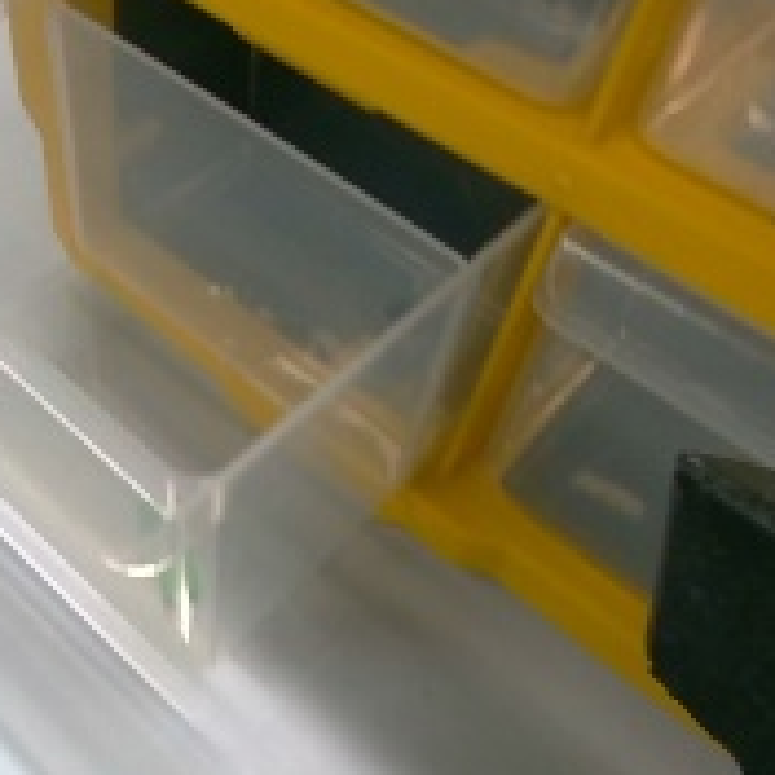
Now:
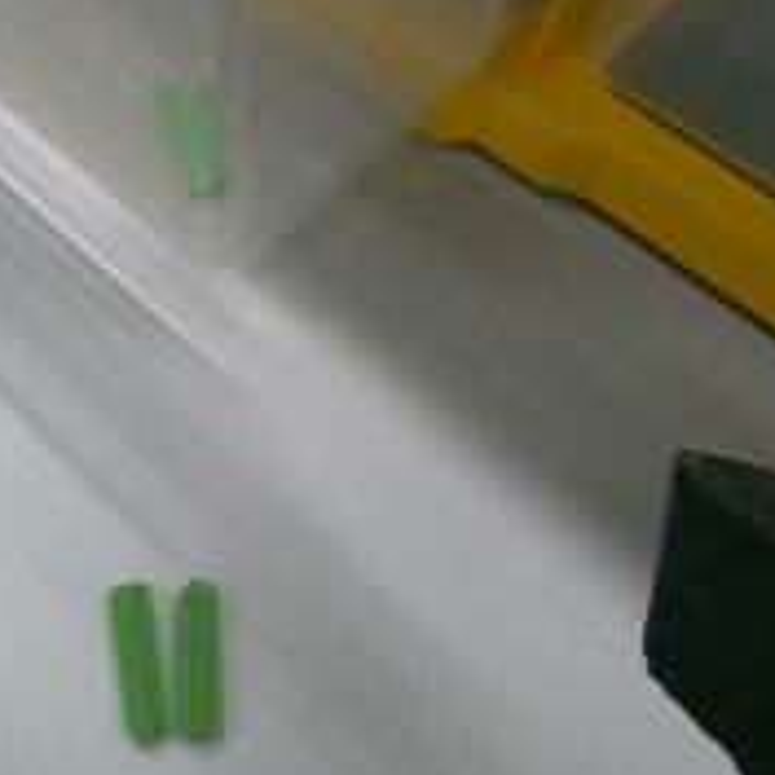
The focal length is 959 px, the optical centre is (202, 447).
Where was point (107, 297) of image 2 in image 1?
[103, 661]
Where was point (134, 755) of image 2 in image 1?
out of view
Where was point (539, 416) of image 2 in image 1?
[460, 771]
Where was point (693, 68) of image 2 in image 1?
[566, 497]
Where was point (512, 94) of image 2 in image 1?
[430, 502]
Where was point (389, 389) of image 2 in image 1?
[336, 747]
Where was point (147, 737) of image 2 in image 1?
out of view
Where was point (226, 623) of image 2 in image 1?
out of view
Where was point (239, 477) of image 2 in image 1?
out of view
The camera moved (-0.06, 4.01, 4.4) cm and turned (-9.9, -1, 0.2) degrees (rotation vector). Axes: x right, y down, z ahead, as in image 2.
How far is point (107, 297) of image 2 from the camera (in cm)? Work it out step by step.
Same point in image 1: (103, 661)
Lens distortion: small
Without the rotation = (103, 661) rotated by (9.9, 1, -0.2) degrees = (122, 492)
Shift in y = 492 − 297 = 195 px
Pixels from centre = 492 − 447 = 45 px
Depth = (focal length × move down − pixels from centre × move ahead) ÷ shift = (959 × 4.01 − 45 × 4.4) ÷ 195 = (3845.59 − 198) ÷ 195 = 3647.59 ÷ 195 = 18.7 cm
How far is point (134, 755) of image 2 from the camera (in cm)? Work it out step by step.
Same point in image 1: out of view, so can't triangulate
Estimated depth ≈ 15.0 cm
